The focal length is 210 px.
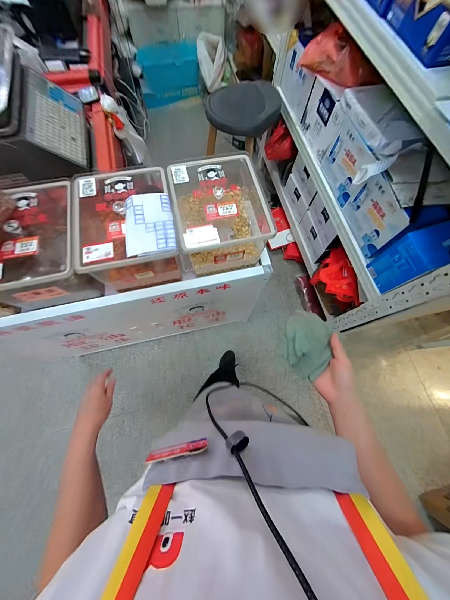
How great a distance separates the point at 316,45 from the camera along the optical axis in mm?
883

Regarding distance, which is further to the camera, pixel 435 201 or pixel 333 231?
pixel 333 231

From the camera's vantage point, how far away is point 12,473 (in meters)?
1.127

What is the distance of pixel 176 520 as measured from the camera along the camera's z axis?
0.637 feet

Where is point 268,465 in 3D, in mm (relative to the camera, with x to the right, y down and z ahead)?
(49, 186, 240)

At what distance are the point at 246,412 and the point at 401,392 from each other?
48.06 inches

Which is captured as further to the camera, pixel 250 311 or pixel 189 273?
pixel 250 311

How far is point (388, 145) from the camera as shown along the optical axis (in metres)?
0.703

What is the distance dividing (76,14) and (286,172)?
1178 mm

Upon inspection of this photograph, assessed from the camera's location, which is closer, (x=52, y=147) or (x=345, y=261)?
(x=52, y=147)

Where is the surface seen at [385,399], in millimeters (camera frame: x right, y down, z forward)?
(867, 537, 1159)

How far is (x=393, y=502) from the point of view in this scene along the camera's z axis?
29.5 cm

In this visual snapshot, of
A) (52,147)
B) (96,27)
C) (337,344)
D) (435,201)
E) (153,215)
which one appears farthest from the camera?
(96,27)

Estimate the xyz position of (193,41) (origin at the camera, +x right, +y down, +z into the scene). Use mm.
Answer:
(-271, -2189, 1817)

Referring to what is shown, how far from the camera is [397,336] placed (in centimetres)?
124.5

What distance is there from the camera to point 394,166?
827mm

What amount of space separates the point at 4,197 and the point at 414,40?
1.139 metres

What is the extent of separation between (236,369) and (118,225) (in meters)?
0.977

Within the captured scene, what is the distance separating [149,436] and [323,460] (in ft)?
3.843

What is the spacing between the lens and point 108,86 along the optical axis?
918mm

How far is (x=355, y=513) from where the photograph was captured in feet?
0.628

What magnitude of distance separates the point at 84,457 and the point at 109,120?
3.421 feet

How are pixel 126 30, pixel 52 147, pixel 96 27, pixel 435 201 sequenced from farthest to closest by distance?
pixel 126 30 → pixel 96 27 → pixel 435 201 → pixel 52 147
